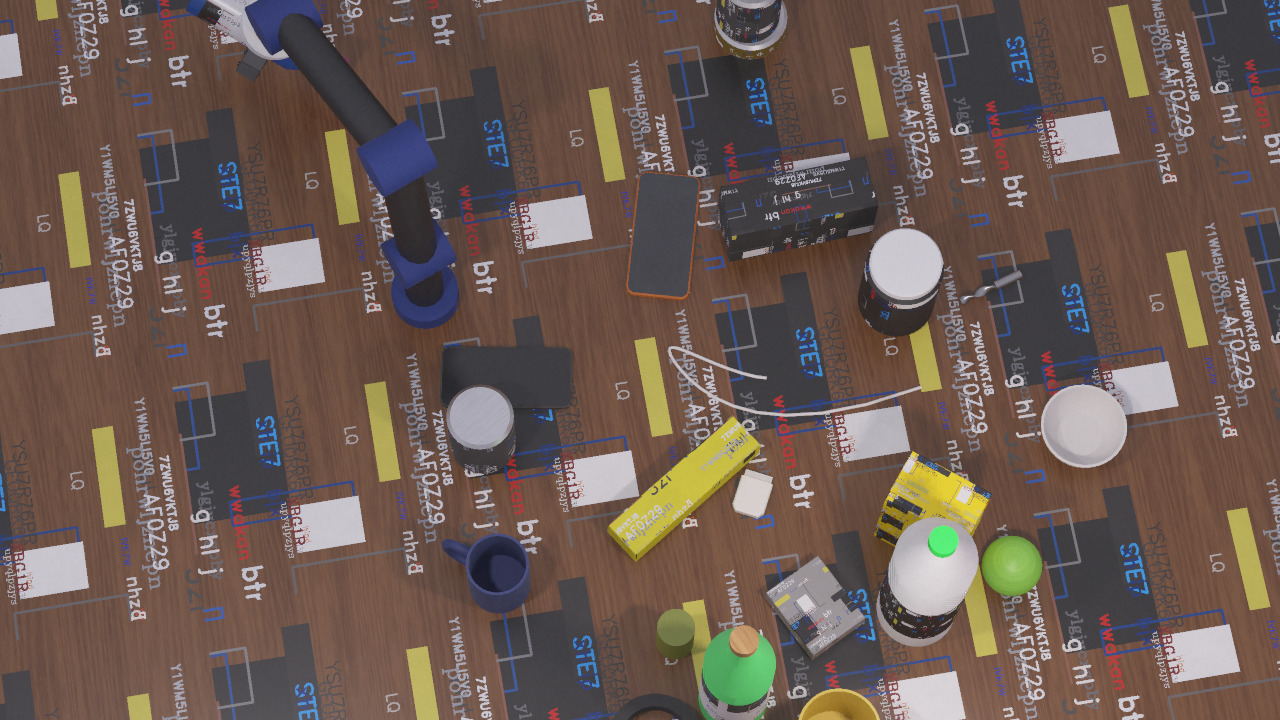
Query: Distance of the cylinder at <675, 634> from camera < 6 m?
Result: Yes.
Query: What's the depth of the bowl at <1083, 426> in this frame?
Result: 3.72 m.
Query: What's the camera depth reading for the jar at <900, 282>?
Result: 3.62 m.
